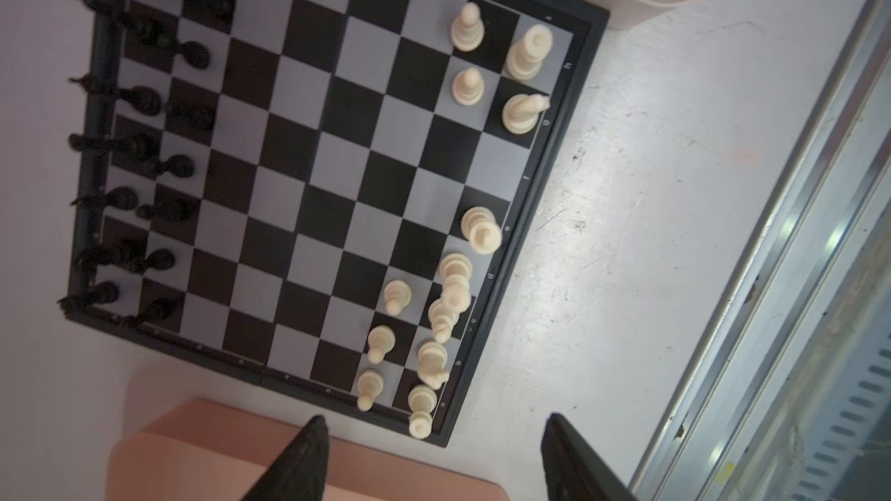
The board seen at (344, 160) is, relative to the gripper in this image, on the left.
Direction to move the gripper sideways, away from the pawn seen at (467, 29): left.
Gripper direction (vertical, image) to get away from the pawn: down.
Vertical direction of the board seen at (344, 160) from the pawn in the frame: down
